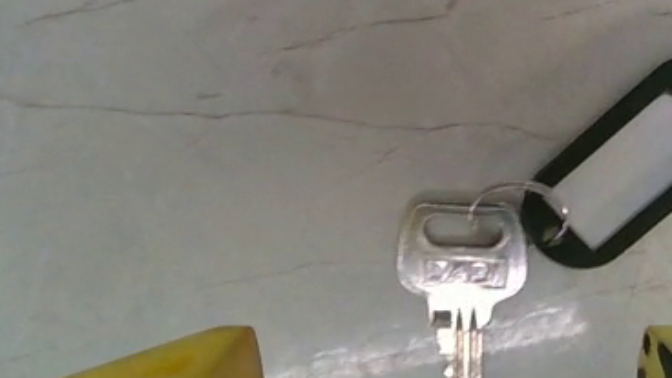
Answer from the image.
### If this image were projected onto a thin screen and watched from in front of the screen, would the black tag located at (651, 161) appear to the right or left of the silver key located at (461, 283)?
Right

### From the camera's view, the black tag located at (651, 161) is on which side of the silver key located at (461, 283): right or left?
Right

